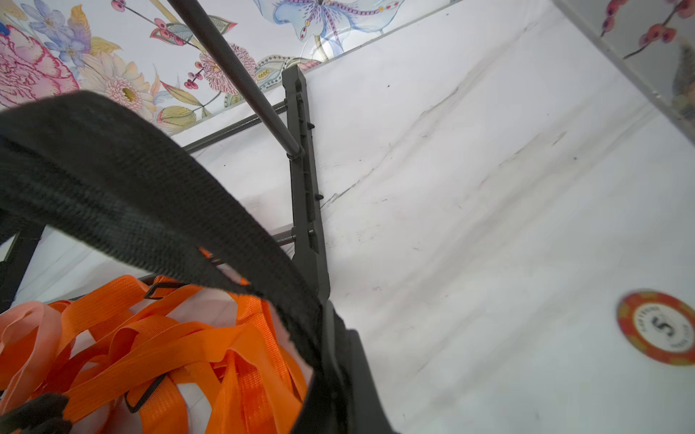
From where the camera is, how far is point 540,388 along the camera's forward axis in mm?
162

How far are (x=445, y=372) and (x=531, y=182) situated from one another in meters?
0.165

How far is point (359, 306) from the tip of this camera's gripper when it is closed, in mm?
132

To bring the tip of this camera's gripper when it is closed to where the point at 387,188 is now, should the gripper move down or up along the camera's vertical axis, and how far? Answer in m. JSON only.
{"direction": "up", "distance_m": 0.070}

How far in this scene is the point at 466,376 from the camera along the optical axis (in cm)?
17.8

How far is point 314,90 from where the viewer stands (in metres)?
0.354

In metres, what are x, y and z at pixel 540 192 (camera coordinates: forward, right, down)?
(0.206, 0.171, -0.012)

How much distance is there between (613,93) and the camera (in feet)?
0.705

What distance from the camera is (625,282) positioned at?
0.167 metres

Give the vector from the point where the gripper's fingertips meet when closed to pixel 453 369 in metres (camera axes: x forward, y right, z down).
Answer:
(0.087, 0.085, 0.062)

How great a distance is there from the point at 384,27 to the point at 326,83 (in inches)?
5.22

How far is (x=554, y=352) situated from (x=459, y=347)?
5.9 cm

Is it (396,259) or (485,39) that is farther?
(485,39)

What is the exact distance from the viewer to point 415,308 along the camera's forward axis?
20.6cm

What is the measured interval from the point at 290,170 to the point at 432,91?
0.611 feet

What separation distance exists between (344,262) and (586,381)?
184 mm

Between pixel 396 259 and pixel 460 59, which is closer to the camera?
pixel 396 259

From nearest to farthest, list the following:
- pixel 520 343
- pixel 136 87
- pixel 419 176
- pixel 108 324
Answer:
pixel 520 343, pixel 419 176, pixel 108 324, pixel 136 87

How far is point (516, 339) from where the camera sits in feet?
0.578

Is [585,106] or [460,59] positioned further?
[460,59]

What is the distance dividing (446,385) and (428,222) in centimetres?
12.1

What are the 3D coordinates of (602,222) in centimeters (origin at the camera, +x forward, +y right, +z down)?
(18.4, 19.9, 1.1)

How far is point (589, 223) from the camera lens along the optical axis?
186 millimetres

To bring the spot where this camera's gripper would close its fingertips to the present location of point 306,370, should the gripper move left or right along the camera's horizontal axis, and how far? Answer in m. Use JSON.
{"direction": "left", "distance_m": 0.029}

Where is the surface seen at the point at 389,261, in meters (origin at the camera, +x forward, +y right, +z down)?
(0.227, 0.047, 0.046)

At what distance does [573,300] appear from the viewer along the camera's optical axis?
173 millimetres

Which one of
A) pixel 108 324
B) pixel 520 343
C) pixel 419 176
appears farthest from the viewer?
pixel 108 324
